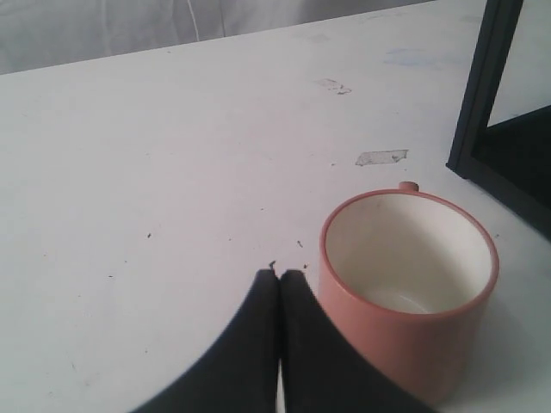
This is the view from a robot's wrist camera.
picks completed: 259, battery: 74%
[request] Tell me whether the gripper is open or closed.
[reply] The gripper looks closed, with its two fingertips nearly touching.
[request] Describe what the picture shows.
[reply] A pinkish mug with a cream interior stands on a pale, marked surface beside a dark object at the right edge, with two dark gripper fingers at the bottom.
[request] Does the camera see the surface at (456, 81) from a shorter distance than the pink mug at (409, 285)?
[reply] No.
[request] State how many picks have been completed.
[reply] 259 picks
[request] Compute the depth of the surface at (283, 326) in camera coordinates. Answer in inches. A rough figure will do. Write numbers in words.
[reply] Four inches.
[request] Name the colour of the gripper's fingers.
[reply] Black
